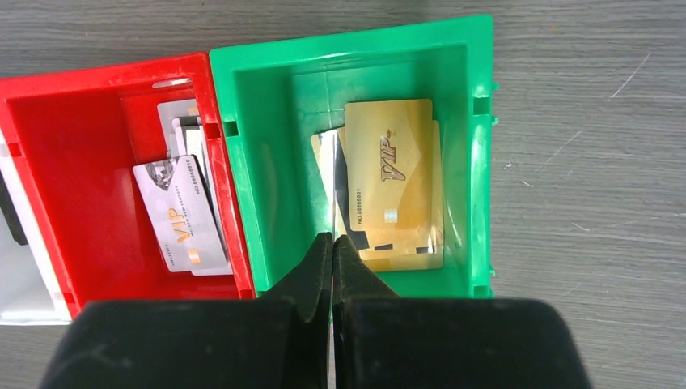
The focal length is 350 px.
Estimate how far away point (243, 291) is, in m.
0.187
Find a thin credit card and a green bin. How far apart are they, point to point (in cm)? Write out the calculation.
Thin credit card: pixel (167, 178), depth ≈ 24.3 cm
Green bin: pixel (286, 81), depth ≈ 22.2 cm
Gap in the image plane ≈ 10.5 cm
Depth gap = 24.3 - 22.2 = 2.1 cm
Total distance = √(gap in the image plane² + depth gap²) = √(10.5² + 2.1²) = 10.7 cm
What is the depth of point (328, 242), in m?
0.130
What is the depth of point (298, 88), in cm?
22.4
